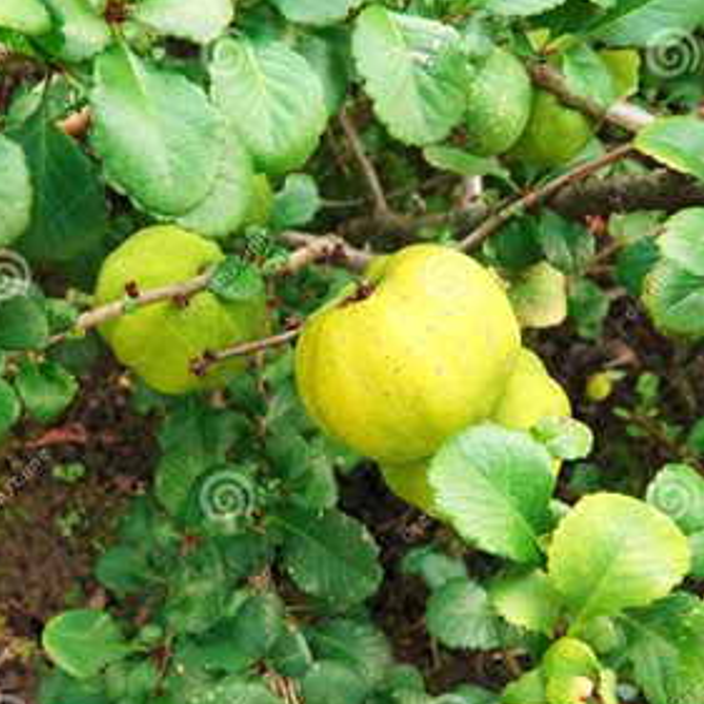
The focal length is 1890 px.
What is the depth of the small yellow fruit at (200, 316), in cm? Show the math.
Opposite edges: (120, 244), (231, 374)
Real span ≈ 4.0 cm
Span in the image = √((231 - 120)² + (374 - 244)²) = 171 px
Depth = focal length · real span / span in the image = 1890 · 4.0 / 171 = 44.2 cm
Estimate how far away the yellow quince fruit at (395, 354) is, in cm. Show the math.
Opposite edges: (319, 428), (497, 276)
Real span ≈ 4.9 cm
Span in the image = √((497 - 319)² + (428 - 276)²) = 234 px
Depth = focal length · real span / span in the image = 1890 · 4.9 / 234 = 39.6 cm
